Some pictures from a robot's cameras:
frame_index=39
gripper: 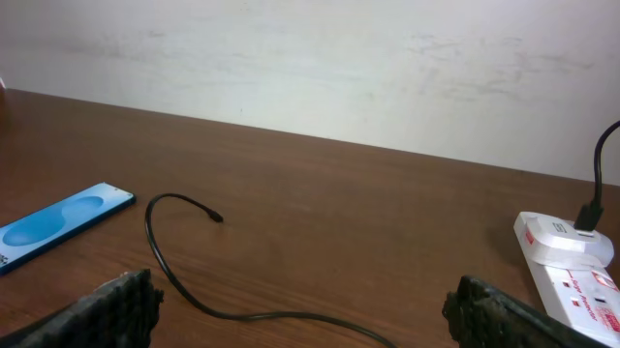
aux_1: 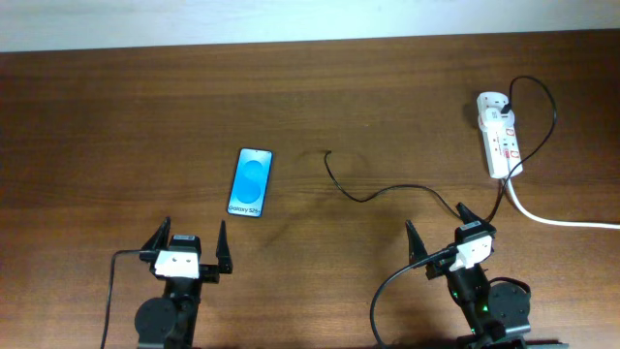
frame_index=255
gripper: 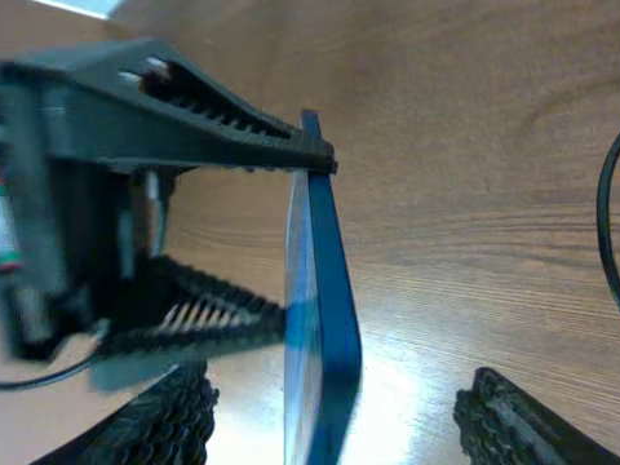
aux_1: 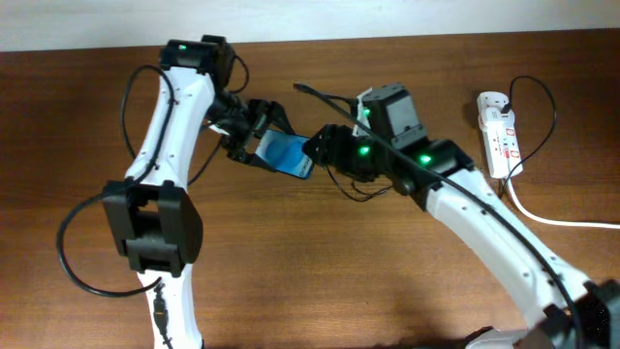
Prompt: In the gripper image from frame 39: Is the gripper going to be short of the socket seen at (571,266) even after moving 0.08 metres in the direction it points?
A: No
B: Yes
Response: B

